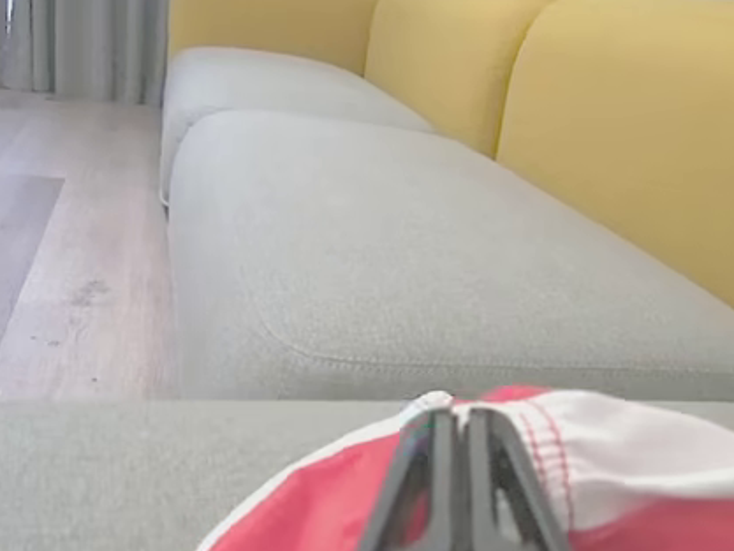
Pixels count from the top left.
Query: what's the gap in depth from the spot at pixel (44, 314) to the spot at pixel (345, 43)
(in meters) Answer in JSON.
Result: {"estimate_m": 1.33}
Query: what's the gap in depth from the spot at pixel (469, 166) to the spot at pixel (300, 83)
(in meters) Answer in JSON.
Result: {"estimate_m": 0.72}
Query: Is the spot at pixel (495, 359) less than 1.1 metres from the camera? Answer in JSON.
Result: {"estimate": true}
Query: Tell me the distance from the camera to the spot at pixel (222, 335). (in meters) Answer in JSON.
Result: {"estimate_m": 0.76}
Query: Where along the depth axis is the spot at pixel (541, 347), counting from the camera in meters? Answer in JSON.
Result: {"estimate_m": 0.72}
